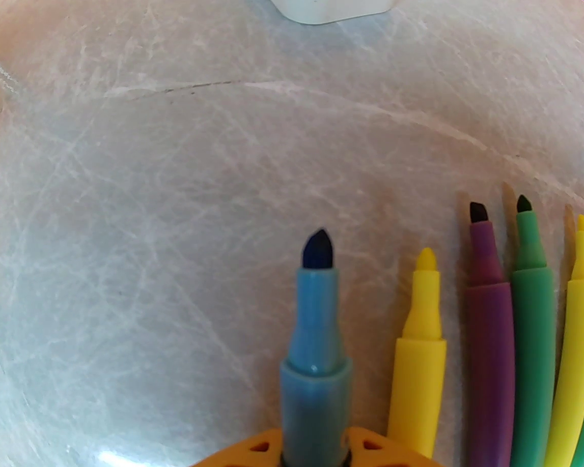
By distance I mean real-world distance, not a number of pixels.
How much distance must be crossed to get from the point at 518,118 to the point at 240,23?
12.0 cm

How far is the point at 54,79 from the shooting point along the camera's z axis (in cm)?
11.4

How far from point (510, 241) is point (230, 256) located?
94 mm

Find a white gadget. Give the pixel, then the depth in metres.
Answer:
[329, 3], 0.105 metres

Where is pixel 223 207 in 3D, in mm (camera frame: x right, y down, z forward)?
(-21, -8, 102)

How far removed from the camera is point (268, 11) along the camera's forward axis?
0.12 m

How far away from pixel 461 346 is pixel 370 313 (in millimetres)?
33

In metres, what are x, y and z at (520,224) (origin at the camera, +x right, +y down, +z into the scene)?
(0.077, -0.005, 0.097)

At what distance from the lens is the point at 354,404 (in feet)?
0.30

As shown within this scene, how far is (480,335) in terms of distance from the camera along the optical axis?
0.09 m

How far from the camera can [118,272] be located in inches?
3.84

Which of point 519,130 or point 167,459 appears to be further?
point 519,130

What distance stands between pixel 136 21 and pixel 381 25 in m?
0.11

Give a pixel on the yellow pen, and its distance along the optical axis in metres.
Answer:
[418, 349], 0.084 metres

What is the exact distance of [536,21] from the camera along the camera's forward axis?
0.420 feet

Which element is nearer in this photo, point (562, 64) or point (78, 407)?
point (78, 407)

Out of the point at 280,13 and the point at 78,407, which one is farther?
the point at 280,13

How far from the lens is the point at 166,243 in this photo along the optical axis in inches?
3.92

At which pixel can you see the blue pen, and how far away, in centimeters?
(314, 339), 5.9 centimeters

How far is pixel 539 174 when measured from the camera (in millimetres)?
107
